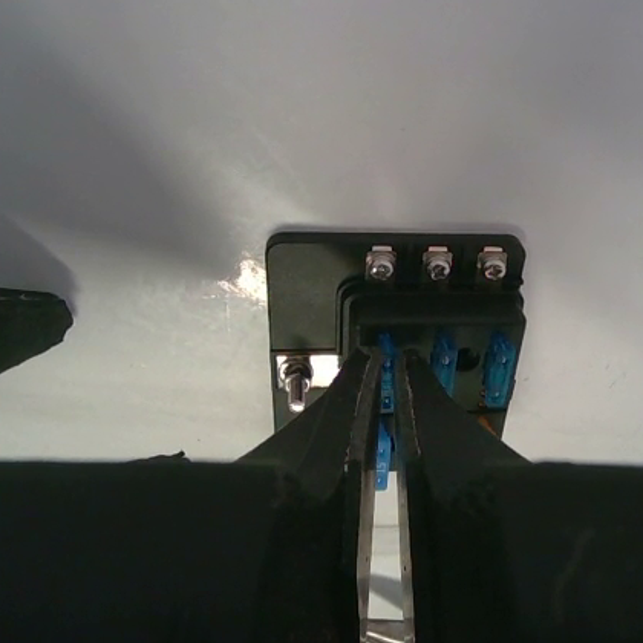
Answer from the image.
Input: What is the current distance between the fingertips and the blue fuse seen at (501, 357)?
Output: 0.031 m
